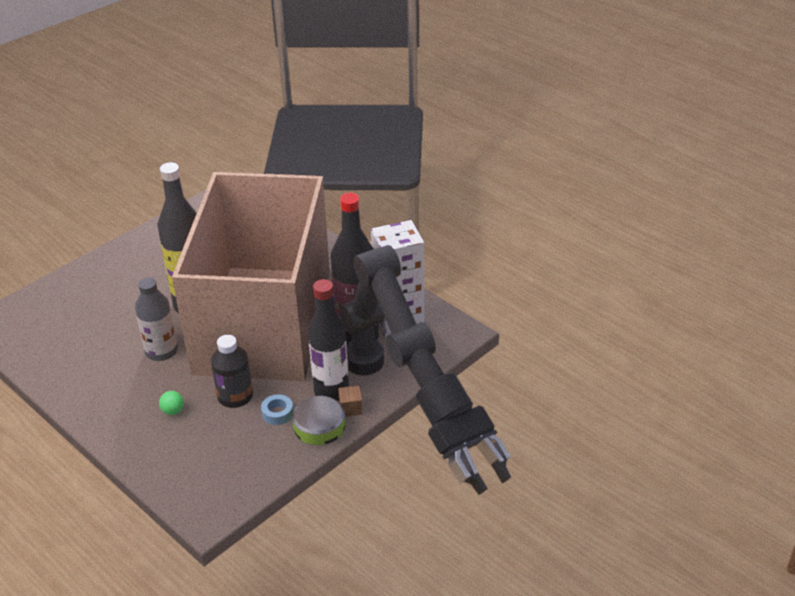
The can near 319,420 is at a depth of 6 ft.
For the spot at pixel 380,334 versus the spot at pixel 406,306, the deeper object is the spot at pixel 380,334.
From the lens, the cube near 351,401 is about 6 ft away.
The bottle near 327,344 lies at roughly 6 ft from the camera.
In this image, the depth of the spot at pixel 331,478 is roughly 10 ft.
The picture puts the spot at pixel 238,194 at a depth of 7 ft.
